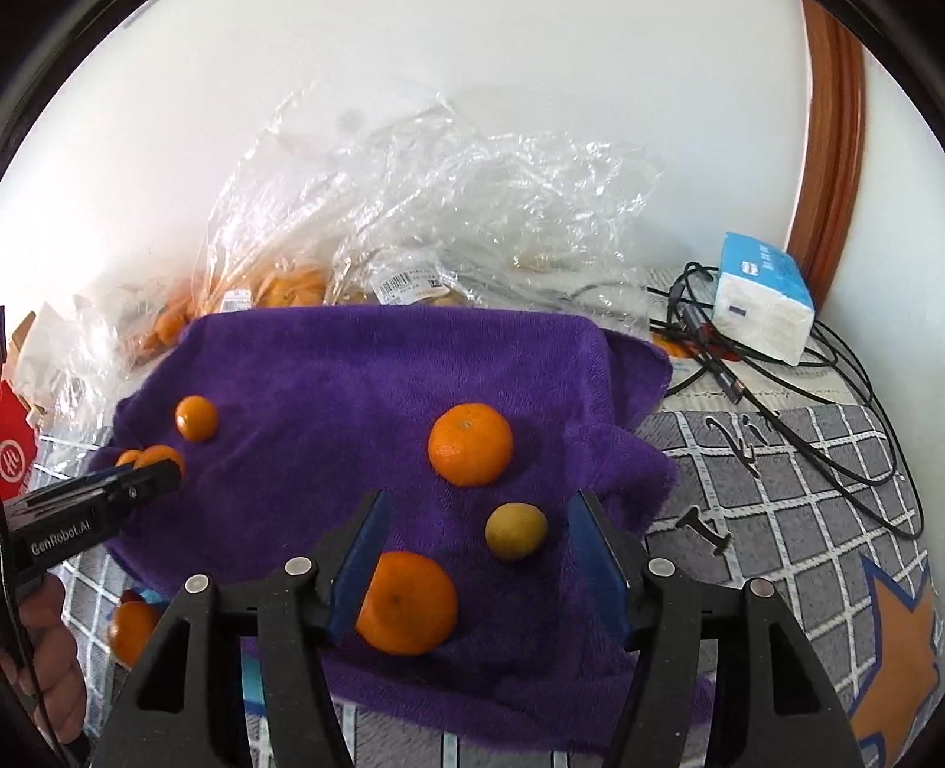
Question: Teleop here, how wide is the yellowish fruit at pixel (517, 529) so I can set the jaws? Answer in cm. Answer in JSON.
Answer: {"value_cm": 2.5}

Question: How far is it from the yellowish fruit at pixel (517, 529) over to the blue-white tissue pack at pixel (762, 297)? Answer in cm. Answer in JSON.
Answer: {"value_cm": 24.9}

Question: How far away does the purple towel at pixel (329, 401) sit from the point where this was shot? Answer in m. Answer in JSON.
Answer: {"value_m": 0.217}

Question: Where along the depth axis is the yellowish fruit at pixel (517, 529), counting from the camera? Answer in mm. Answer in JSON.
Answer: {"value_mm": 136}

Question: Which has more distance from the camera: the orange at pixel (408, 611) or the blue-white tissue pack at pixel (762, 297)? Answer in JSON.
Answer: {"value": "blue-white tissue pack"}

